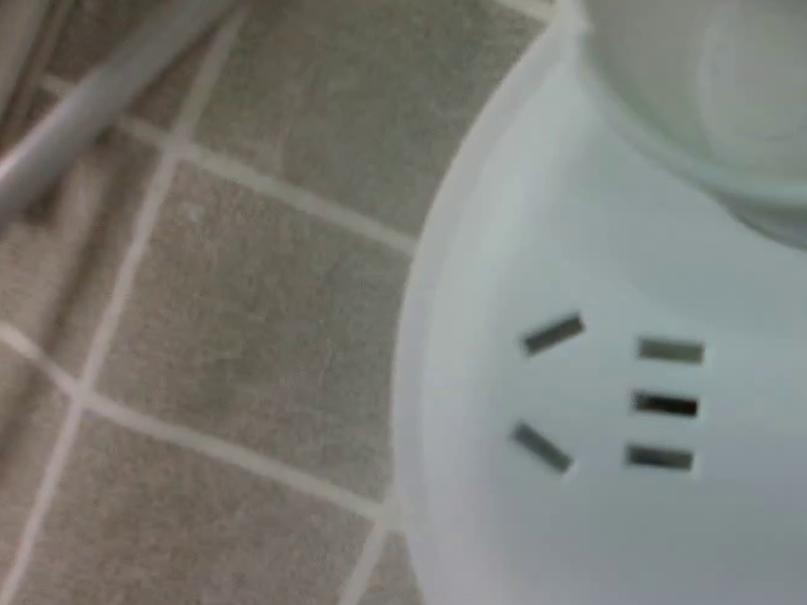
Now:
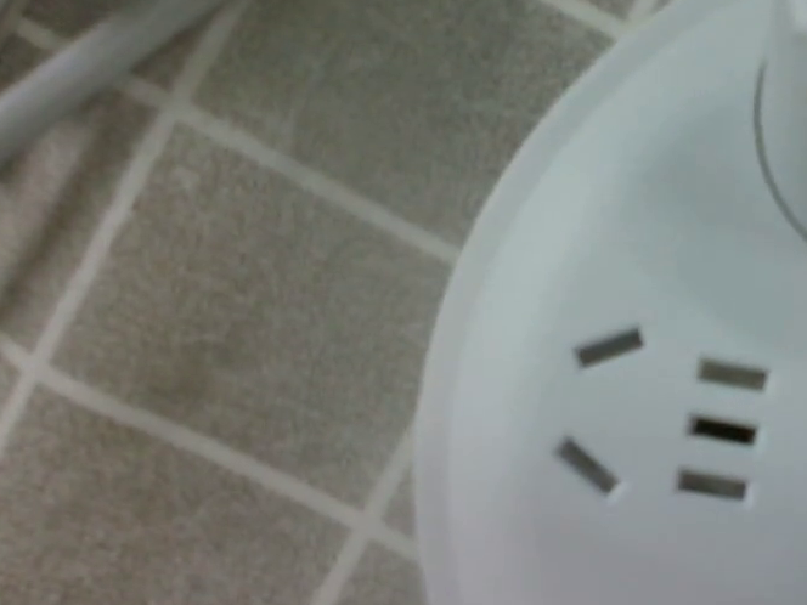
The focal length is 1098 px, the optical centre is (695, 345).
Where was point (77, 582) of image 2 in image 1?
[138, 583]
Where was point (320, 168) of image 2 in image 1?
[311, 188]
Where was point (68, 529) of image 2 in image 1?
[126, 535]
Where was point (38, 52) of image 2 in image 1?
[55, 105]
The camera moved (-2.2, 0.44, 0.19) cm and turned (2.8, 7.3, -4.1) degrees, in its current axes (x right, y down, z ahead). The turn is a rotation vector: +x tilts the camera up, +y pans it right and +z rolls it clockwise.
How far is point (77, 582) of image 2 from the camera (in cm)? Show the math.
Match in image 1: (138, 583)
Lens distortion: small
With the camera's turn undone = (138, 583) rotated by (-2.8, -7.3, 4.1) degrees = (-79, 612)
Disparity in x = -79 - 77 = -156 px
Pixels from centre = -79 - 695 = -774 px
Depth = (focal length * move right - pixels from centre * move ahead) / disparity = (1098 * (-2.2) - (-774) * 0.19) / (-156) = (-2415.6 - (-147.06)) / (-156) = -2268.54 / (-156) = 14.5 cm
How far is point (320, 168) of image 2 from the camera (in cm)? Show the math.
Match in image 1: (311, 188)
Lens distortion: small
With the camera's turn undone = (311, 188) rotated by (-2.8, -7.3, 4.1) degrees = (160, 202)
Disparity in x = 160 - 320 = -160 px
Pixels from centre = 160 - 695 = -535 px
Depth = (focal length * move right - pixels from centre * move ahead) / disparity = (1098 * (-2.2) - (-535) * 0.19) / (-160) = (-2415.6 - (-101.65)) / (-160) = -2313.95 / (-160) = 14.5 cm
